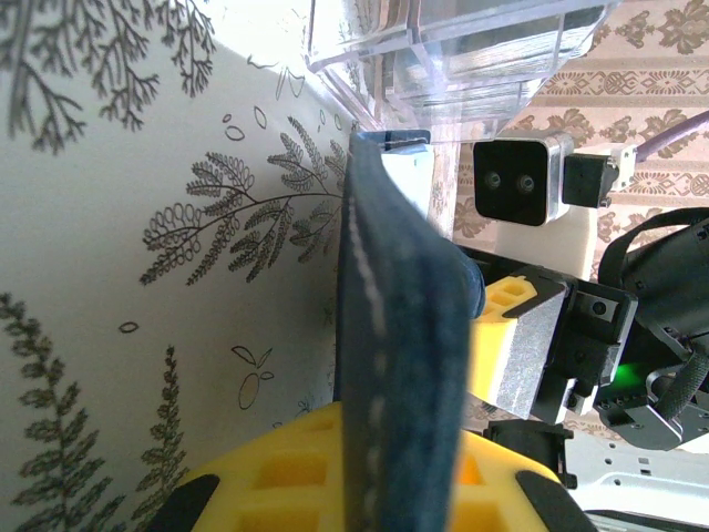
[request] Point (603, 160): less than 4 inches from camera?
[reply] no
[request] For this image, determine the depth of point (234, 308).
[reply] approx. 3.4 inches
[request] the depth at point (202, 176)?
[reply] approx. 2.8 inches
